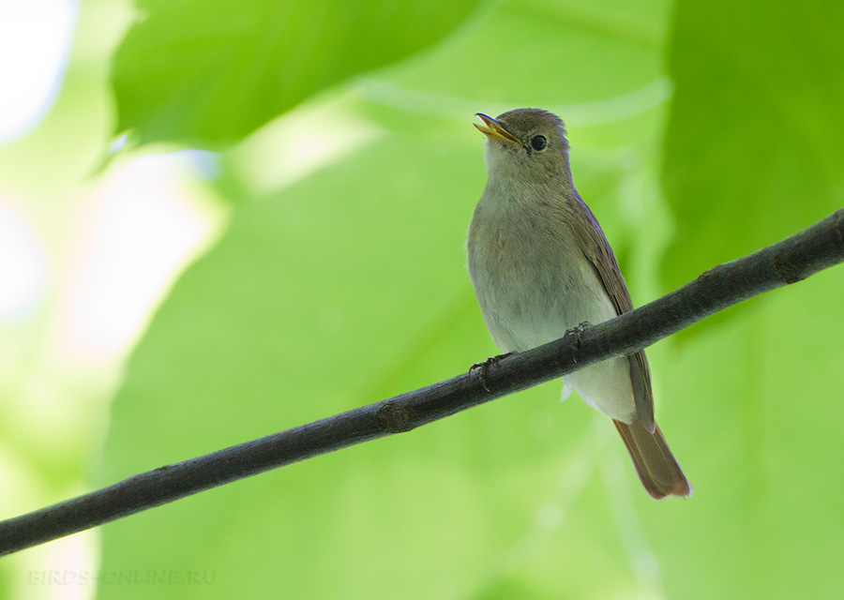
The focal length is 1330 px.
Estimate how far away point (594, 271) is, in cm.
38.9
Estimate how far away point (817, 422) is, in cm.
29.1
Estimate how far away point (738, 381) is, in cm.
29.4
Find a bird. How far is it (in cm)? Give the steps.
Position in the image: (557, 277)
Opposite edges: (484, 114), (658, 497)
Apparent span = sqrt((658 - 484)^2 + (497 - 114)^2) = 421 px
Physical span: about 12.3 cm
Depth = focal length * physical span / apparent span = 1330 * 12.3 / 421 = 38.9 cm
